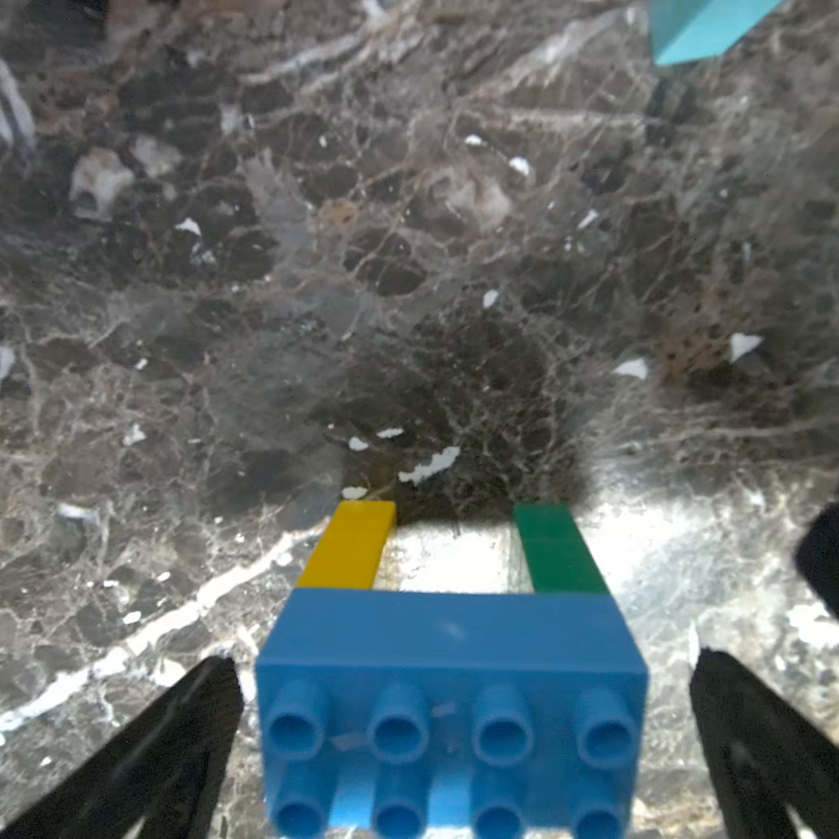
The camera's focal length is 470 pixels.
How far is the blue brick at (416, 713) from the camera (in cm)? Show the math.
Physical size ≈ 5.9 cm
Opposite edges: (261, 713), (642, 713)
Apparent size = 642 - 261 = 381 px
Depth = focal length * physical size / apparent size = 470 * 5.9 / 381 = 7.3 cm
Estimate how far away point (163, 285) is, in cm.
11.8
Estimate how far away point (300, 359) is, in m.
0.122
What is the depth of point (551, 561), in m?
0.104
